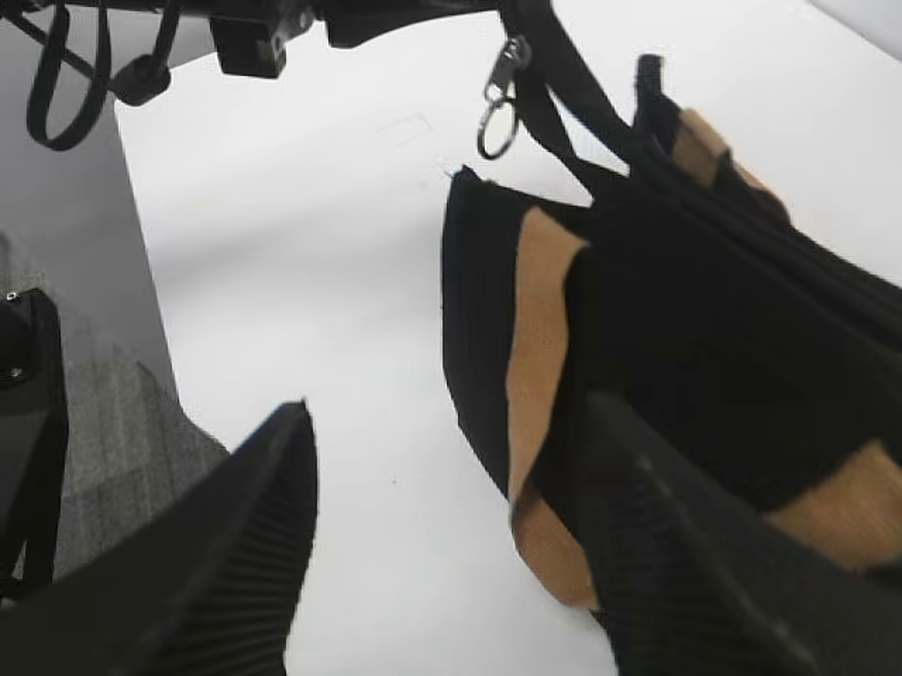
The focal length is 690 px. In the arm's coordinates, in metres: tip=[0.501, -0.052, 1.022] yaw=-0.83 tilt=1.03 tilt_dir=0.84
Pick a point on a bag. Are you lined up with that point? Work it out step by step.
Bag: pixel (734, 310)
Where the gripper would land if lowered vertically: (531, 664)
Gap right in the picture ≈ 0.077 m
Gap up in the picture ≈ 0.066 m
Picture right, in the arm's axes = (cos(yaw), sin(yaw)) = (cos(-0.83), sin(-0.83)) = (0.675, -0.738)
Picture up, in the arm's axes = (-sin(yaw), cos(yaw)) = (0.738, 0.675)
Move = gap right · picture right + gap up · picture up = 0.077 · (0.675, -0.738) + 0.066 · (0.738, 0.675) = (0.101, -0.012) m
New position = tip + move = (0.501, -0.052) + (0.101, -0.012) = (0.602, -0.064) m
Distance to move = √(0.101² + (-0.012)²) = 0.102 m
Lined up (within 0.02 m)? 0.102 ≥ 0.02, so no
